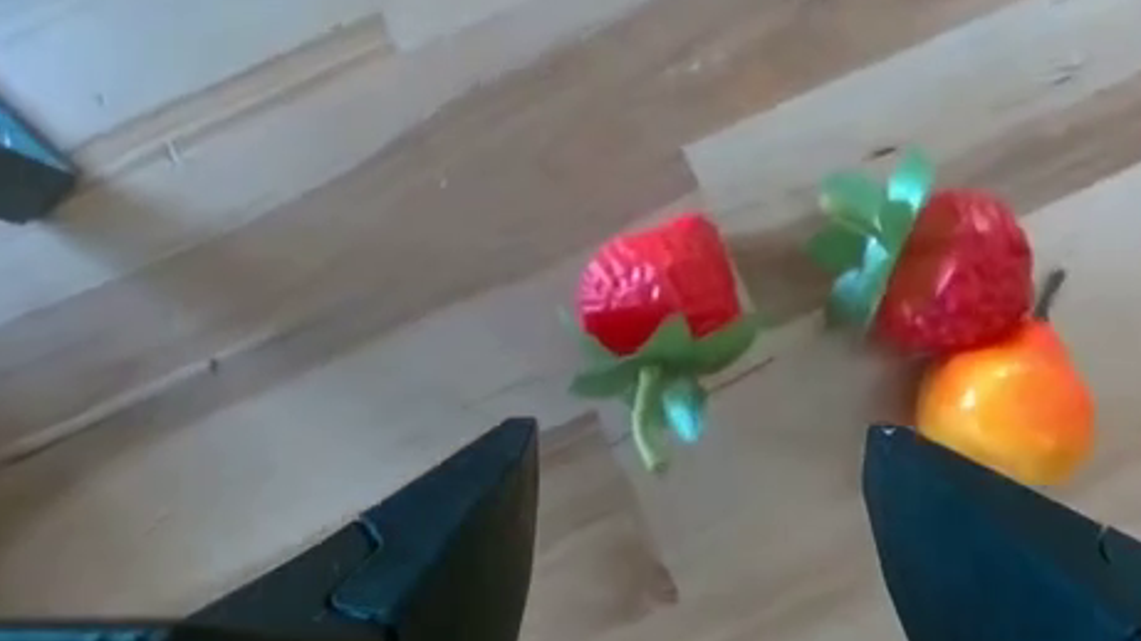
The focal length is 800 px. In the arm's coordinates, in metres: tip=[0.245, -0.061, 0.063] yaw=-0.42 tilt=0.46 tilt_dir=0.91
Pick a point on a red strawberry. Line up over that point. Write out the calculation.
Red strawberry: pixel (659, 285)
Going straight down, the gripper lands at: (658, 448)
Offset right in the picture ≈ -0.001 m
Offset up in the picture ≈ 0.028 m
Picture right, in the arm's axes = (cos(yaw), sin(yaw)) = (cos(-0.42), sin(-0.42)) = (0.913, -0.408)
Picture up, in the arm's axes = (-sin(yaw), cos(yaw)) = (0.408, 0.913)
Move = offset right × picture right + offset up × picture up = -0.001 × (0.913, -0.408) + 0.028 × (0.408, 0.913) = (0.011, 0.026) m
Goal = tip + move = (0.245, -0.061) + (0.011, 0.026) = (0.256, -0.035) m
Distance to move = √(0.011² + 0.026²) = 0.028 m
Lined up before the move (within 0.02 m)? 0.028 ≥ 0.02, so no
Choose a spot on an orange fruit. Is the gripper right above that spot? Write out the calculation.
Orange fruit: pixel (1006, 409)
Going straight down, the gripper lands at: (658, 448)
Offset right in the picture ≈ 0.062 m
Offset up in the picture ≈ 0.007 m
Picture right, in the arm's axes = (cos(yaw), sin(yaw)) = (cos(-0.42), sin(-0.42)) = (0.913, -0.408)
Picture up, in the arm's axes = (-sin(yaw), cos(yaw)) = (0.408, 0.913)
Move = offset right × picture right + offset up × picture up = 0.062 × (0.913, -0.408) + 0.007 × (0.408, 0.913) = (0.059, -0.019) m
Goal = tip + move = (0.245, -0.061) + (0.059, -0.019) = (0.304, -0.080) m
Distance to move = √(0.059² + (-0.019)²) = 0.062 m
Lined up (within 0.02 m)? 0.062 ≥ 0.02, so no
